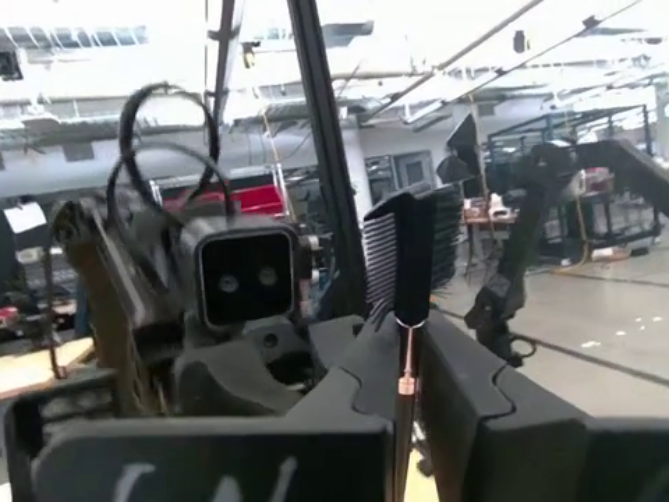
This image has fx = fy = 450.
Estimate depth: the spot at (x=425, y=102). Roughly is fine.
5.2 m

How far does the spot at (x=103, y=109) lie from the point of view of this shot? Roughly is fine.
4.4 m

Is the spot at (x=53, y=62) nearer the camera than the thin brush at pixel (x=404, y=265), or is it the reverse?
the thin brush at pixel (x=404, y=265)

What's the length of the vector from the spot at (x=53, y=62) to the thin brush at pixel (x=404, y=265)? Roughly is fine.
4.7 m

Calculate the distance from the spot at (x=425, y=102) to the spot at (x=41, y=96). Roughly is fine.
3.8 m

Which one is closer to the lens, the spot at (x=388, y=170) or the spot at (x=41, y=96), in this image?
the spot at (x=41, y=96)

